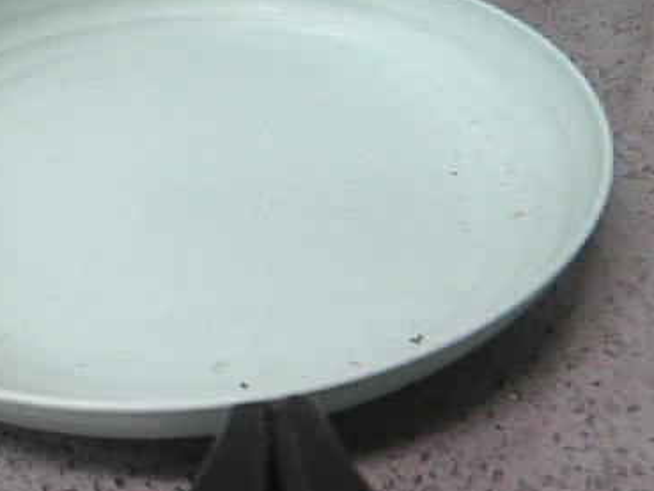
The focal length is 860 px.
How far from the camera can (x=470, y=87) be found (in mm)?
259

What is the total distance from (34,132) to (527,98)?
0.458 ft

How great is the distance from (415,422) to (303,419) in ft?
0.234

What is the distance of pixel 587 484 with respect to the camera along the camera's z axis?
16.4 centimetres

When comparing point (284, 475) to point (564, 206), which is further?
point (564, 206)

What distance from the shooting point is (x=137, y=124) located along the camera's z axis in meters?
0.250

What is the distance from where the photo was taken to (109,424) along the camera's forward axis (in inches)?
5.68

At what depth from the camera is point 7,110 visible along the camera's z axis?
0.830 feet

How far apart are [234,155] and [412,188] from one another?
0.050 meters

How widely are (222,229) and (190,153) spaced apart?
0.035 meters

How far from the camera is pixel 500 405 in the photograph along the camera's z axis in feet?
0.582

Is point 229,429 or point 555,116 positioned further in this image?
point 555,116

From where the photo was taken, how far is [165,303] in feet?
0.635

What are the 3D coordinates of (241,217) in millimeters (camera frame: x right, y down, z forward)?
(-22, -7, 219)

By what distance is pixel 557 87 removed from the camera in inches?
9.16

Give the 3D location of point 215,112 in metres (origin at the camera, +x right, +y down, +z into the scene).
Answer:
(-0.033, -0.040, 0.257)

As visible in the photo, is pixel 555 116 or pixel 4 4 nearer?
pixel 555 116

